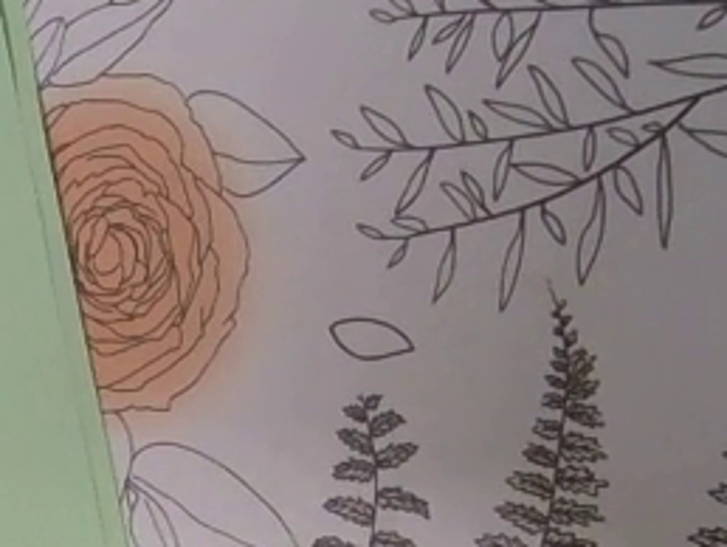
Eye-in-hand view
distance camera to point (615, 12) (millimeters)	109
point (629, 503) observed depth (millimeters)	109
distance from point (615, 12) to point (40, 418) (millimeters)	82
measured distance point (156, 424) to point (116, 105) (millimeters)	38
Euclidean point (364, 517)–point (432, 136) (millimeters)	41
